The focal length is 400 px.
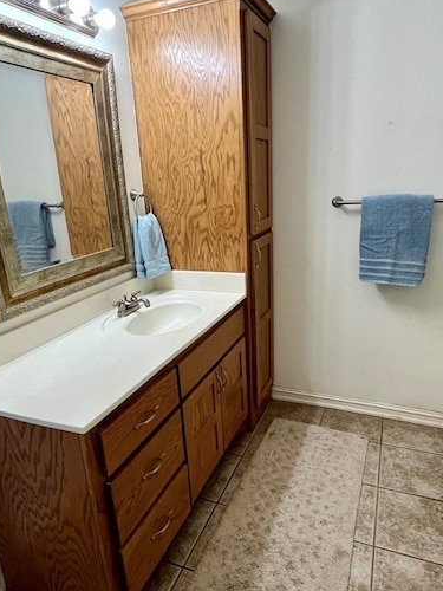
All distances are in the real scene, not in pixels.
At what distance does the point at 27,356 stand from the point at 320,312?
1522 mm

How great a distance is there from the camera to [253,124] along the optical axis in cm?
183

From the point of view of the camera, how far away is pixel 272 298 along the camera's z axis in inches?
91.8

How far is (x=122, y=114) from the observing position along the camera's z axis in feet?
6.06

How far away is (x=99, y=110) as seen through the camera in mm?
1713

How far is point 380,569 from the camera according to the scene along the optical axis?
143 centimetres

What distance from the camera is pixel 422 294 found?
6.67 ft

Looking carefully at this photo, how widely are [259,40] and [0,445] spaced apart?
6.30 ft

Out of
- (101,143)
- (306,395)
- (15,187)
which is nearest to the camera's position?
(15,187)

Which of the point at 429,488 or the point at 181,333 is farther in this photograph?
the point at 429,488

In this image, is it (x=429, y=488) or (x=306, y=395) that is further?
(x=306, y=395)

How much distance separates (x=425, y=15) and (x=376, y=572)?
2.23 m

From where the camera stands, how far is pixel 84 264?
167cm

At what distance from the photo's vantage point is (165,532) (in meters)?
1.37

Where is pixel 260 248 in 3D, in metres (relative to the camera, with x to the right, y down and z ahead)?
(0.20, -0.23, 2.04)

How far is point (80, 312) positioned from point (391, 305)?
5.07ft

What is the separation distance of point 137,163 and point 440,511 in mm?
2056

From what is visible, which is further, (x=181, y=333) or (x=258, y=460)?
(x=258, y=460)

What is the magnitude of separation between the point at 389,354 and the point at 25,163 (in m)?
1.95

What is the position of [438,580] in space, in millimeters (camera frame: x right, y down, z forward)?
(755, 994, 1380)

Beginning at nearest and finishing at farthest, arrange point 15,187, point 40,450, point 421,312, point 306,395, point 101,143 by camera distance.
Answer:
point 40,450 < point 15,187 < point 101,143 < point 421,312 < point 306,395

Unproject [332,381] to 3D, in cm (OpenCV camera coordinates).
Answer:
(65, 51, 236)

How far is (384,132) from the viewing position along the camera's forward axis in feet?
6.23
